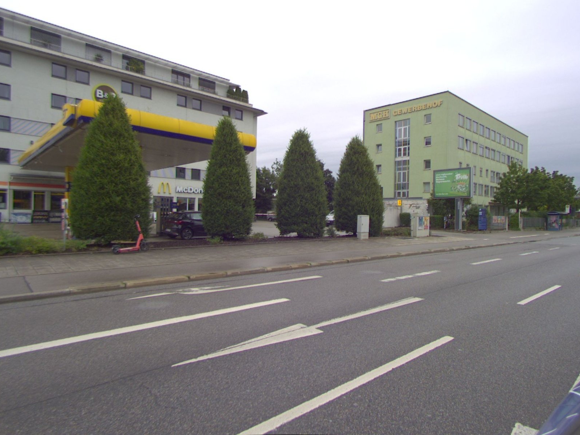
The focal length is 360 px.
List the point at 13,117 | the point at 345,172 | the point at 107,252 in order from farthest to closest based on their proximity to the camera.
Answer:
the point at 13,117 > the point at 345,172 > the point at 107,252

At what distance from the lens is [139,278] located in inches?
325

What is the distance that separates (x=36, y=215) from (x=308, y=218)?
2740 cm

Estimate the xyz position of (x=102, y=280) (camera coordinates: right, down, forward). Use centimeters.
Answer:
(-410, 132, 791)

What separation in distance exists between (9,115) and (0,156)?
4955mm

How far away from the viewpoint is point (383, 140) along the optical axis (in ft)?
194

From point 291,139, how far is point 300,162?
4.98ft

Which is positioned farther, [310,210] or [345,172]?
[345,172]

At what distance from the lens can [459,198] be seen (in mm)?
34416

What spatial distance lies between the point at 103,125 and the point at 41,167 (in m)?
22.8

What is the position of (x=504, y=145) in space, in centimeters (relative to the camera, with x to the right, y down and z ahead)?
(4000, -1292, 6676)

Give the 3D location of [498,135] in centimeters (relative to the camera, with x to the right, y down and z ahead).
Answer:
(3781, -1429, 6480)

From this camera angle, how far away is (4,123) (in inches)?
1357

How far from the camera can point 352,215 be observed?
22115mm

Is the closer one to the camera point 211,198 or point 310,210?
point 211,198

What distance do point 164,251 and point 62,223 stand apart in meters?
3.19

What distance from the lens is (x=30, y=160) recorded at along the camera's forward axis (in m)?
26.5

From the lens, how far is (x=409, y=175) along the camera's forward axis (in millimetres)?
60036

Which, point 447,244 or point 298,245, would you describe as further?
point 447,244

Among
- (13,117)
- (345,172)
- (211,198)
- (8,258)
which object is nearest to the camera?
(8,258)

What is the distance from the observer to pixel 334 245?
55.1 ft

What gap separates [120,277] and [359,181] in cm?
1662

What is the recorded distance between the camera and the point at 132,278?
8.16 meters
